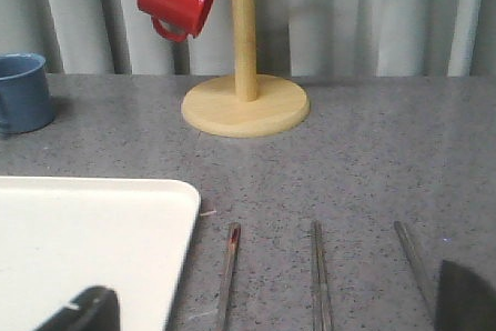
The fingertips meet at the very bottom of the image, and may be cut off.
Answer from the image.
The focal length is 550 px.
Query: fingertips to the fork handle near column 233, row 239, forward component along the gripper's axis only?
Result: About 29.3 centimetres, forward only.
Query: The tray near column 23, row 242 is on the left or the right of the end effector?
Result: That's left.
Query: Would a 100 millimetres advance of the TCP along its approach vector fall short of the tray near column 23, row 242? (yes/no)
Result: Yes.
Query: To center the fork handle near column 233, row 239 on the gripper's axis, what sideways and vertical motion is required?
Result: Move the gripper 3.5 centimetres left and 13.3 centimetres down.
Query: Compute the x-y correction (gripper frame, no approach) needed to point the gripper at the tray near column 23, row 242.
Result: In the gripper's frame, pointing the fingers straight at the tray near column 23, row 242 calls for a shift of 20.2 centimetres left and 13.6 centimetres down.
